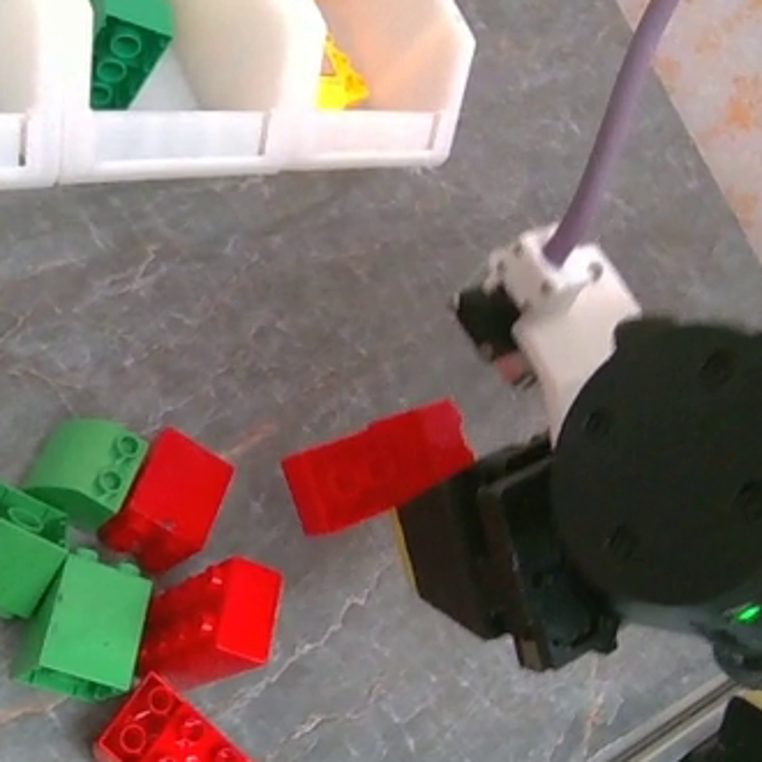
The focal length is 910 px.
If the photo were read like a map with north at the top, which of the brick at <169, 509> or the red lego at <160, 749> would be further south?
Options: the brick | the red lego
the red lego
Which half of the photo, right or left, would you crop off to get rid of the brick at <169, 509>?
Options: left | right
left
